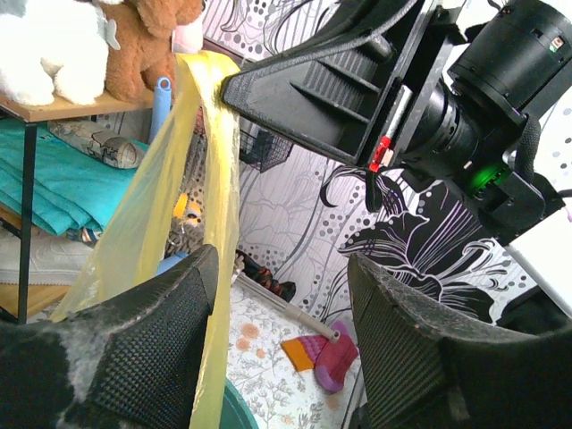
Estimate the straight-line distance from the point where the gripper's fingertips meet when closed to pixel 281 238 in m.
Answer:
0.736

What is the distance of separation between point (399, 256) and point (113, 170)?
593 mm

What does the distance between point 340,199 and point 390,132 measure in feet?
1.977

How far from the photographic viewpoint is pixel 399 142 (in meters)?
0.192

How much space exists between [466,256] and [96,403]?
76.8cm

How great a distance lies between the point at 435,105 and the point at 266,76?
0.109m

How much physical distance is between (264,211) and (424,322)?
0.806m

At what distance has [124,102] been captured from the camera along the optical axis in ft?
1.645

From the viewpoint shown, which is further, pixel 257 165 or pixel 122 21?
pixel 257 165

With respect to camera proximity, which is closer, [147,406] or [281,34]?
[147,406]

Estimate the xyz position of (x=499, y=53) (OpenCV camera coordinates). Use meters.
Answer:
(0.130, -0.102, 0.210)

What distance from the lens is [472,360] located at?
5.1 cm

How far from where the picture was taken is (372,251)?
79.7 cm

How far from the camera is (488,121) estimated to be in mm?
230

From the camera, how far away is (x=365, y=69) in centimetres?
17.9

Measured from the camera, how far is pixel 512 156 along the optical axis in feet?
0.769

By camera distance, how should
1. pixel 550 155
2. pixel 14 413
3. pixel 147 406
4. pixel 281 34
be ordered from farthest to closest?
1. pixel 281 34
2. pixel 550 155
3. pixel 147 406
4. pixel 14 413

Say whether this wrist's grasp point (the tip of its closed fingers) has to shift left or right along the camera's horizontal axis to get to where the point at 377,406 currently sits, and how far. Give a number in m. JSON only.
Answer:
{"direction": "right", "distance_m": 0.029}

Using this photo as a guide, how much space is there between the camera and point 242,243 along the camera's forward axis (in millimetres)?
940

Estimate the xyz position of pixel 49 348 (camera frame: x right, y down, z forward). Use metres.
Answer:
(-0.032, 0.018, 0.047)

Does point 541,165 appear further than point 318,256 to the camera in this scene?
No

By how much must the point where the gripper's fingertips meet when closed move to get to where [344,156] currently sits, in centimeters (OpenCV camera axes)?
(3.3, -4.9, 3.4)

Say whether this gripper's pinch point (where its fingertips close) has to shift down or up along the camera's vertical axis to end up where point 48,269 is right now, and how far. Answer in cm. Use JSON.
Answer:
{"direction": "down", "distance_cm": 6.8}

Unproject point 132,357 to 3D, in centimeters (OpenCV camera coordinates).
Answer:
(-3.1, 2.8, 7.0)

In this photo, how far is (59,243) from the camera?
1.886 feet

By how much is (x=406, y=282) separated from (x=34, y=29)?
769 mm

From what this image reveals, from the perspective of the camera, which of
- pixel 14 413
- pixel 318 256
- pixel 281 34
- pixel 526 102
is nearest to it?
pixel 14 413
